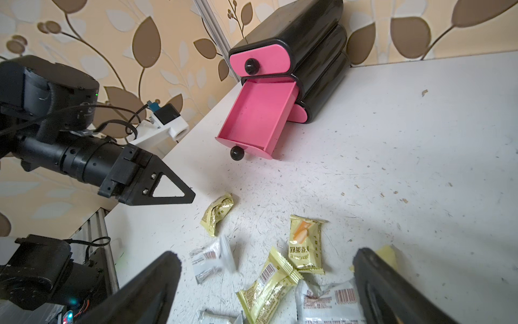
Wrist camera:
Query: Where's the yellow packet at (216,212) relative to the claw, left or right? Tell me briefly.
Result: Left, as far as I can tell.
Query: The gripper needs to line up with the white packet at (211,259); what side-to-side move does that take? Roughly is fine. Tell me briefly.
Result: Close to 9 cm to the left.
Query: I need the approach-axis distance from the fingertips to the white packet at (211,259). Roughly is fine. Tell me briefly.
Result: 14 cm ahead.
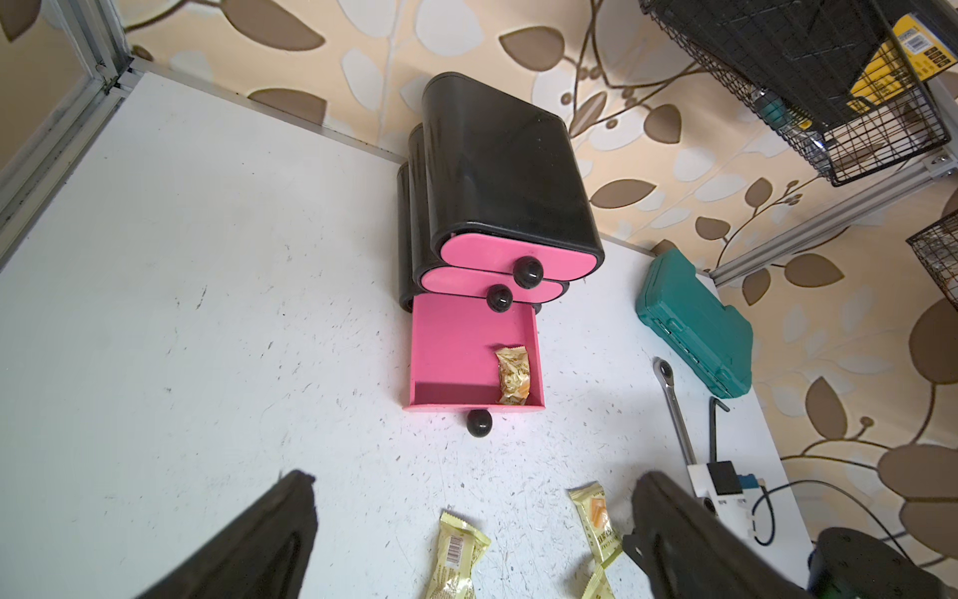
Query: Where's the round black knob at (527,269) relative to the claw, left or right? Tell me briefly.
Result: Right, as far as I can tell.
Query: The gripper needs to line up with the bottom drawer at (460,333); what side-to-side move does that take? Roughly is fine. Tell me briefly.
Result: Close to 2 cm to the left.
Query: I need the approach-axis distance from the fingertips to the bottom drawer at (460,333). Roughly is fine. Tell me briefly.
Result: 31 cm ahead.
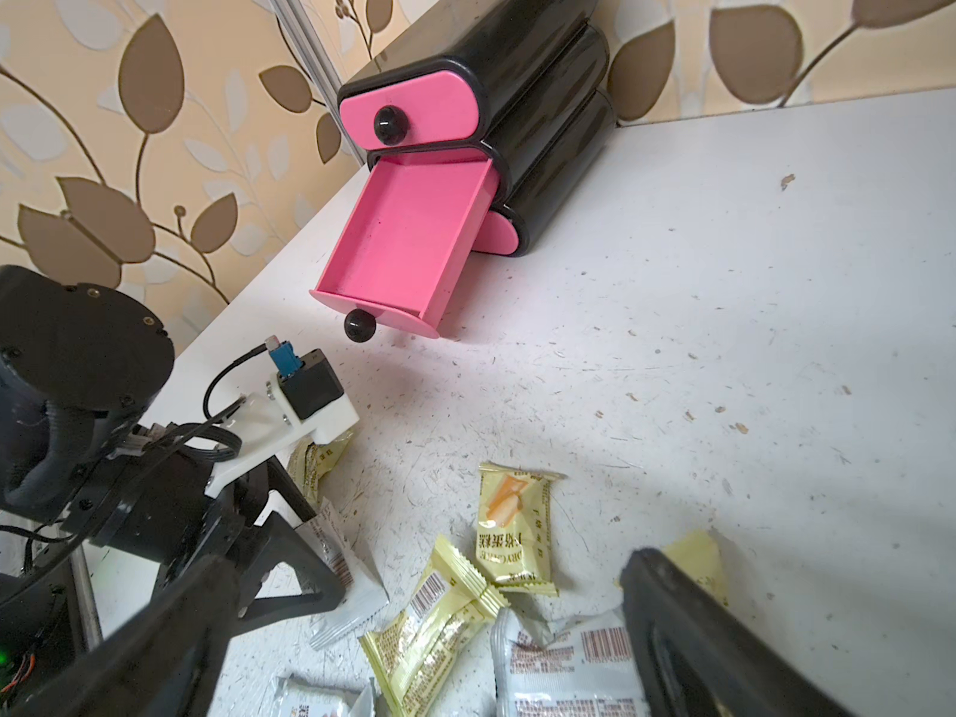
Query: Where's the yellow packet at (514,518) relative to the claw, left or right? Tell me briefly.
Result: Right, as far as I can tell.
Query: The gripper needs to line up with the white packet at (366,596); what side-to-side move does that take? Roughly is fine. Tell me briefly.
Result: Close to 4 cm to the left.
Query: I need the approach-axis distance from the fingertips to the yellow packet at (514,518). Roughly is fine. Tell me briefly.
Result: 11 cm ahead.
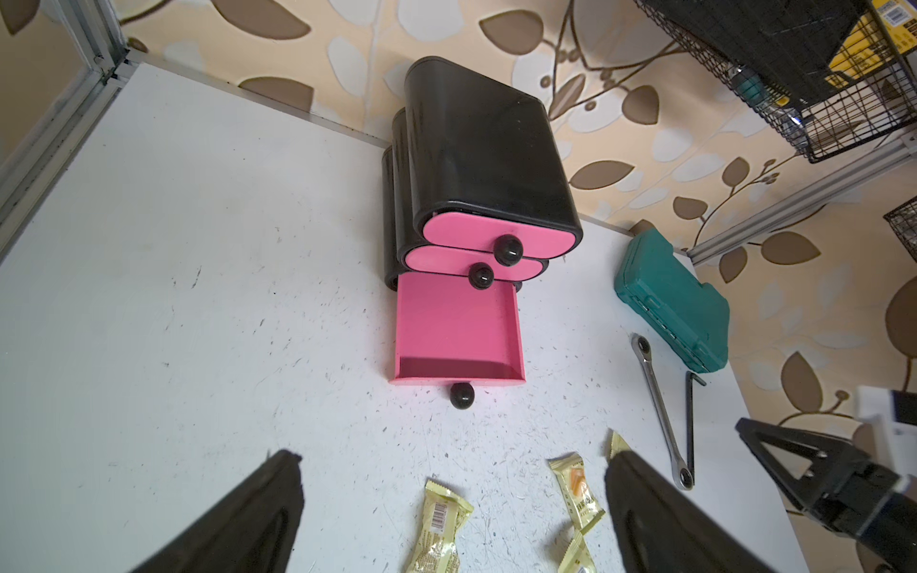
Query: Where's the pale yellow cookie packet at (581,502) relative to the claw, left or right? Tell me briefly.
Result: Right, as far as I can tell.
Query: I need the approach-axis distance from the fingertips to the pale yellow cookie packet at (581,502). Roughly is fine. Tell me briefly.
Result: 19 cm ahead.
